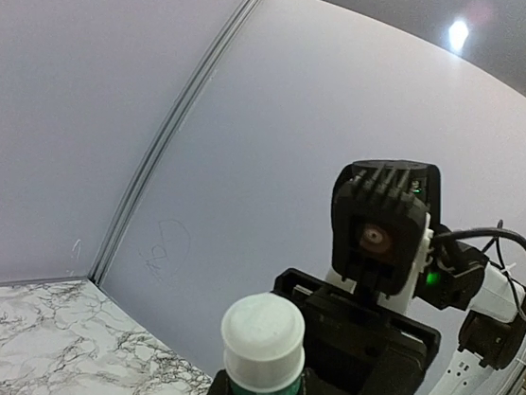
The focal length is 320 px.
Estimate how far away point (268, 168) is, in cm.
70.2
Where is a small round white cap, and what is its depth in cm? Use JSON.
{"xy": [262, 325], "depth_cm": 6.1}
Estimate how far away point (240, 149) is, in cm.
72.3
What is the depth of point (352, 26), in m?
0.685
